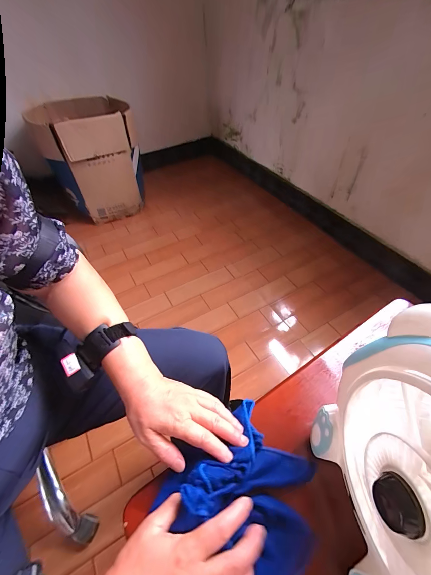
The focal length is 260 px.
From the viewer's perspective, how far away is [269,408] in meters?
0.38

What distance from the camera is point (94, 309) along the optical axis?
13.72 inches

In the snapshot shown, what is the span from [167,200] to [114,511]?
4.953ft

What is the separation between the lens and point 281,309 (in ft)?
3.72

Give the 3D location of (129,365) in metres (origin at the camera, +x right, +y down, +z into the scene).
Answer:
(-0.113, 0.102, 0.344)

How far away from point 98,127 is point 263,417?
1.38 m

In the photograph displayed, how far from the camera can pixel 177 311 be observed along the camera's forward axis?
1101mm

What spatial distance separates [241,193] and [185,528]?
1734 millimetres

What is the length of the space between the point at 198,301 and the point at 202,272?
186 millimetres

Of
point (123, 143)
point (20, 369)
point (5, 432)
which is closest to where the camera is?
point (5, 432)

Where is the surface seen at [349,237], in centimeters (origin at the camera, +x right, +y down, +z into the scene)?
(66.1, -24.6, 125.4)

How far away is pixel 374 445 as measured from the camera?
219mm

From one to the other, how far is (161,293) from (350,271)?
87.7 centimetres

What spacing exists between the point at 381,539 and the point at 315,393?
0.553ft

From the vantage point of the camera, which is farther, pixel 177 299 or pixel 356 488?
pixel 177 299

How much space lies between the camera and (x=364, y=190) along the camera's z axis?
3.888 feet

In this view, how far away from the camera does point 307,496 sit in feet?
1.11

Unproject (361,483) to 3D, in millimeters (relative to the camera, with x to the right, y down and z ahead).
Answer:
(149, 199, 255)

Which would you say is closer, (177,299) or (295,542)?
(295,542)

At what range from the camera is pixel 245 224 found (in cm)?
145.4

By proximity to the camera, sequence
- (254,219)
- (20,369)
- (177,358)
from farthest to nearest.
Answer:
(254,219) > (177,358) > (20,369)

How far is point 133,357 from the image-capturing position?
0.35 meters
